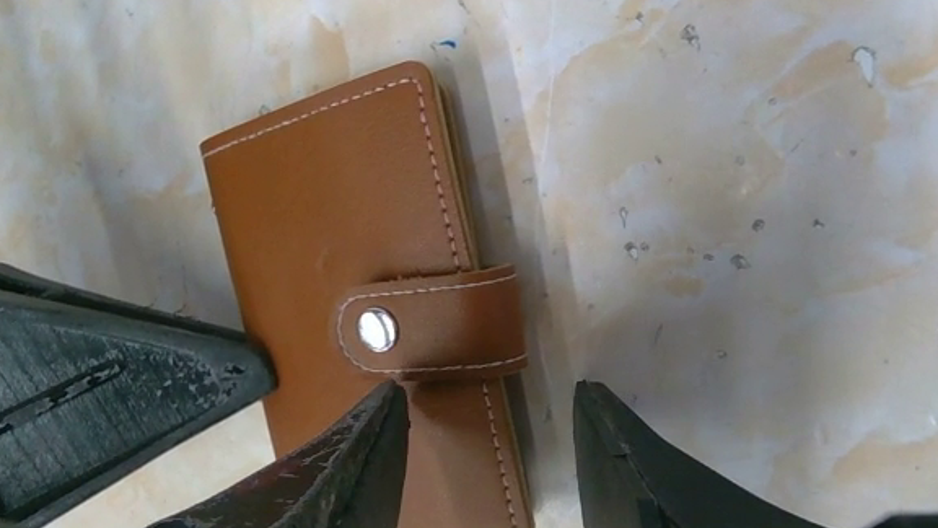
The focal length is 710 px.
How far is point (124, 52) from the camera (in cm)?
20.7
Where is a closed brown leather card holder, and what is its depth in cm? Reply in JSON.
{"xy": [333, 211], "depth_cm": 16.1}
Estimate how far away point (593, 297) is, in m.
0.15
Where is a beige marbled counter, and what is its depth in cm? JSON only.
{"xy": [831, 194], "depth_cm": 12.3}
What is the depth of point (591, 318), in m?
0.15
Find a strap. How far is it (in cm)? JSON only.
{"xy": [450, 321], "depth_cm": 14.8}
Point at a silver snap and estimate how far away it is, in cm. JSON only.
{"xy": [376, 331], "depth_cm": 15.6}
